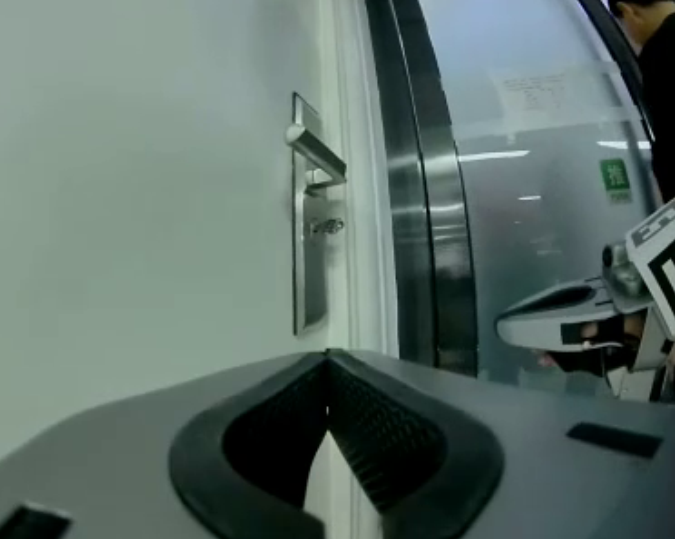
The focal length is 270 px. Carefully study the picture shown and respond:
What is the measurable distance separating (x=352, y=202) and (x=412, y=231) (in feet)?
0.979

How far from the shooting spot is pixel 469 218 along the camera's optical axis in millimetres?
719

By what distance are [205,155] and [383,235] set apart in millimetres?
335

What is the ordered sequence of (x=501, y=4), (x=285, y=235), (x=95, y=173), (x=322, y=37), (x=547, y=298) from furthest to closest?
1. (x=501, y=4)
2. (x=322, y=37)
3. (x=285, y=235)
4. (x=547, y=298)
5. (x=95, y=173)

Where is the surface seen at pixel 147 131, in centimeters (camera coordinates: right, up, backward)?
(-13.9, 9.6, -15.7)

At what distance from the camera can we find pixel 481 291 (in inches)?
28.07

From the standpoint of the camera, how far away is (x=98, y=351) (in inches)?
5.28

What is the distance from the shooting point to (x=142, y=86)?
0.478 feet

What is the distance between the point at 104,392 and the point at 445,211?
0.762 m

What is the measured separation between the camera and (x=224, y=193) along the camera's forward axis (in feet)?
0.750

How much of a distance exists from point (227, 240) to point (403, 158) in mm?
589

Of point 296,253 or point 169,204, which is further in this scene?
point 296,253

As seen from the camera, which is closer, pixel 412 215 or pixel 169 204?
pixel 169 204

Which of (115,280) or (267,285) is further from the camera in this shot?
(267,285)

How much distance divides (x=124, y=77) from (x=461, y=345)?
0.840 m

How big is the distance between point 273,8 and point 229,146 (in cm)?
25.3

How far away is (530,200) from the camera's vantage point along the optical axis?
643 mm

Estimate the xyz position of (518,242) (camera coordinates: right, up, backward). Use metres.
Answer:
(0.483, 0.058, -0.665)

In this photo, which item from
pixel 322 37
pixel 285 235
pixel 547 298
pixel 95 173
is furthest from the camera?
pixel 322 37

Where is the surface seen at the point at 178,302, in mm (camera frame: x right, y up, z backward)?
(-119, -28, -190)

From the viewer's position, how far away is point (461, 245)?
2.335 ft

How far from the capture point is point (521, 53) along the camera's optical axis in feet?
1.989

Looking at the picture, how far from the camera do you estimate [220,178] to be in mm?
223
